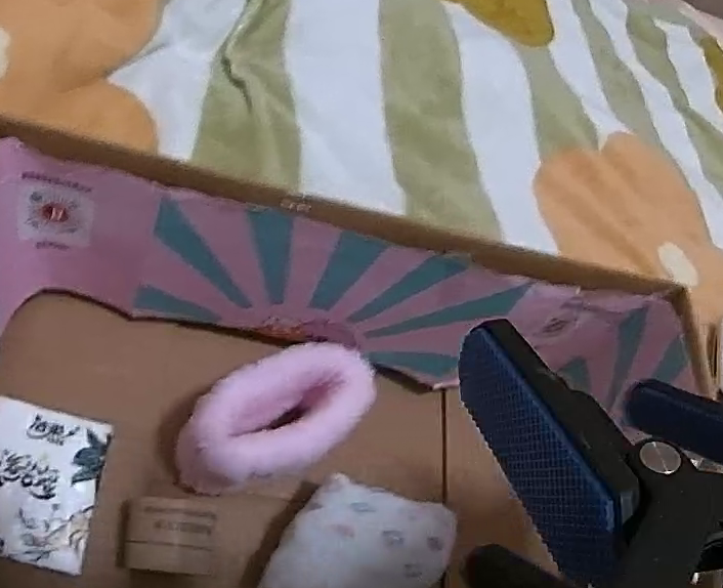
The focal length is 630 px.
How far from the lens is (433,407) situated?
31.6cm

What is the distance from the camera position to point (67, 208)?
20.9 cm

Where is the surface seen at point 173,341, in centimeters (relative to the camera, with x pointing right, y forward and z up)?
(-8.2, 27.1, -2.3)

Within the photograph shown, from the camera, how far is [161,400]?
258mm

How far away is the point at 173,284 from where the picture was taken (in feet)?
0.805

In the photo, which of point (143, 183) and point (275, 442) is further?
point (275, 442)

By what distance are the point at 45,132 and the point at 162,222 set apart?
5.2 cm

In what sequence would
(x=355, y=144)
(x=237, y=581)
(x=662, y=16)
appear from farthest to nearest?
(x=662, y=16), (x=355, y=144), (x=237, y=581)

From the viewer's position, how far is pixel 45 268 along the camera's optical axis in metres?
0.235

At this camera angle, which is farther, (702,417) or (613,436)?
(702,417)

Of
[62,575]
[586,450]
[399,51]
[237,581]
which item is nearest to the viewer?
[586,450]

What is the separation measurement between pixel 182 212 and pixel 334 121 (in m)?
0.210

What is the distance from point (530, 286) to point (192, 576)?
0.177 meters

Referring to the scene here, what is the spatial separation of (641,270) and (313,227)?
1.046 feet

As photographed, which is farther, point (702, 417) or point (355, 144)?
point (355, 144)

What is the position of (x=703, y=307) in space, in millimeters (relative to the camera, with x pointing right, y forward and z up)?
(280, 460, -28)

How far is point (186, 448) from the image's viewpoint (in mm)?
229

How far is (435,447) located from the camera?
0.307 m

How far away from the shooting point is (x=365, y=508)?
0.794 feet

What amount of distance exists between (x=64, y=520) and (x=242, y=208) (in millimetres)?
131

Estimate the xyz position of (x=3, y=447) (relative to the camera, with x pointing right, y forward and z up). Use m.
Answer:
(-0.124, 0.199, -0.063)

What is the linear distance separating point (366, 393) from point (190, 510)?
8.0 cm

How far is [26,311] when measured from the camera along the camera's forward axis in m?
0.244
